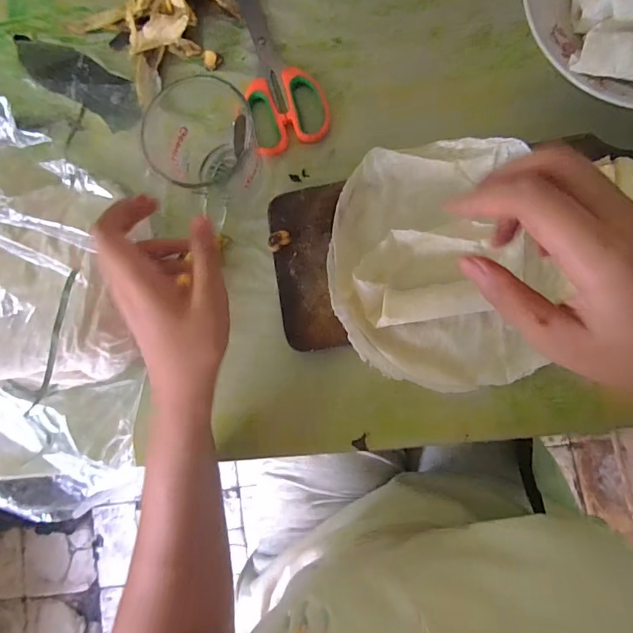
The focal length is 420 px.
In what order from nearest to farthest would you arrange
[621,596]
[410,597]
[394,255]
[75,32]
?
[621,596]
[410,597]
[394,255]
[75,32]

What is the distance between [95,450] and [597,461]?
42.99 inches

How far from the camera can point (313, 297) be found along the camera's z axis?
35.1 centimetres

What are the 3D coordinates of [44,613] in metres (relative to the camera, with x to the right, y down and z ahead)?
(-0.725, 0.788, 1.184)

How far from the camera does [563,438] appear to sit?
40.64 inches

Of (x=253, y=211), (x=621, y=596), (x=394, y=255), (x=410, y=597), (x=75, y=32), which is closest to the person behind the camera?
(x=621, y=596)

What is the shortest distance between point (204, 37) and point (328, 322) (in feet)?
0.97

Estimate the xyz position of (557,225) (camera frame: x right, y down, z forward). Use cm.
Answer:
(9.8, -3.7, 16.9)

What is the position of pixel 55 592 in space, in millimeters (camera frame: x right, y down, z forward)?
(-699, 734, 1184)

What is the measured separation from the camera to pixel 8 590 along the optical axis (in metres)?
1.25

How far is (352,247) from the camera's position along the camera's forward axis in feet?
1.09

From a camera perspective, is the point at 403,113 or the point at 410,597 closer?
the point at 410,597

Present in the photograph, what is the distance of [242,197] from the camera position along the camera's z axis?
14.23 inches

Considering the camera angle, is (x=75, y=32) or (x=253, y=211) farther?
(x=75, y=32)

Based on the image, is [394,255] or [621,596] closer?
[621,596]

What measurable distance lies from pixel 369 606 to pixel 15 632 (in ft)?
4.69

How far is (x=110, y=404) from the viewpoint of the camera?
0.36 metres

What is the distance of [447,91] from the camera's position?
35.4 centimetres

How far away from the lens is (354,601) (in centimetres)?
24.7

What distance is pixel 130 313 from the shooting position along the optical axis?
0.881ft

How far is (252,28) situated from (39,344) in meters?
0.33

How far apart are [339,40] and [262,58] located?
0.236 ft

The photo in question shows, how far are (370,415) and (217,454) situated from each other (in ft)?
0.41
